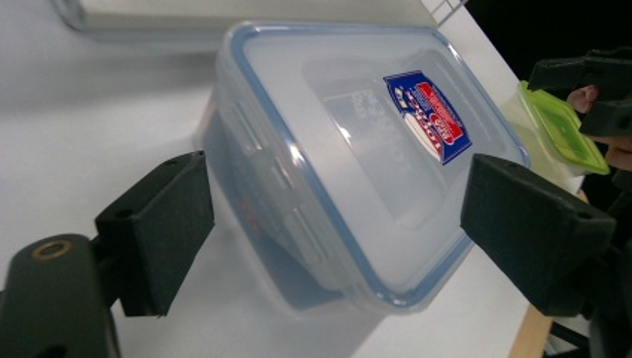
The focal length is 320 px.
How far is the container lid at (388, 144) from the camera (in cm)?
14.1
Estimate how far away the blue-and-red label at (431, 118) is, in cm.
17.3
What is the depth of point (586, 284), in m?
0.07
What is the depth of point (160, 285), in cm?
7.2
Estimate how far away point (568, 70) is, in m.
0.26
